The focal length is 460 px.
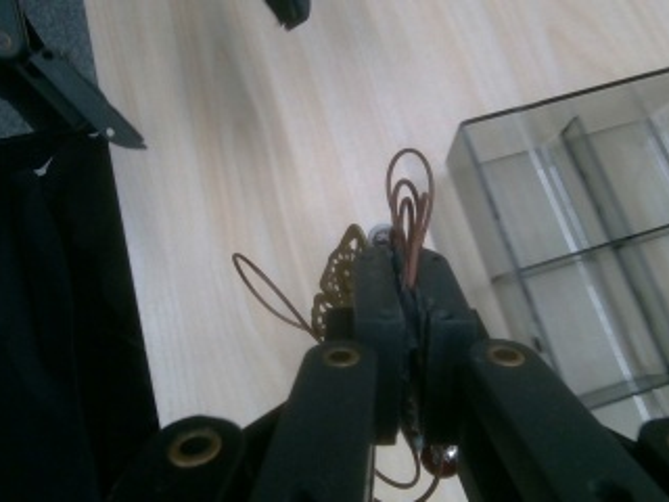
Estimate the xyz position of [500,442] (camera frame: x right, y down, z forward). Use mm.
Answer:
(22, 25, 59)

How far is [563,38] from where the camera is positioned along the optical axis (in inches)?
9.60

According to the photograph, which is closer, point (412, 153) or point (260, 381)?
point (260, 381)

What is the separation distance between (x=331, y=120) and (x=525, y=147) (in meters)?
0.099

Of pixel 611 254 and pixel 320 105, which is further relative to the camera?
pixel 320 105

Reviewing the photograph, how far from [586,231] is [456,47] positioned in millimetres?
120

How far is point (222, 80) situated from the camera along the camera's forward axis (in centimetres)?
24.4

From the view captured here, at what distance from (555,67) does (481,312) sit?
14.1cm

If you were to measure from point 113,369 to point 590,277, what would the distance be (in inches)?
10.39

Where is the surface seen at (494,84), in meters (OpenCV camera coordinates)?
(0.085, -0.089, 0.238)

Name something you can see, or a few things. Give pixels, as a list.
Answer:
- beaded cord trinket (402, 222)

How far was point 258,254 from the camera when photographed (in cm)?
21.8

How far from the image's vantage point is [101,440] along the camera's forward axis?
0.249 metres

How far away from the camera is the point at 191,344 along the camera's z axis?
20.8cm

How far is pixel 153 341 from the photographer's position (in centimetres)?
20.9

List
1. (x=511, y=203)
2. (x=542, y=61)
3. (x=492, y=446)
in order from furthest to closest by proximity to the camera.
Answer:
(x=542, y=61) > (x=511, y=203) > (x=492, y=446)

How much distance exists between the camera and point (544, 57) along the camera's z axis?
0.791 ft

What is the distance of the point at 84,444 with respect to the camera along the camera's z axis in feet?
0.790
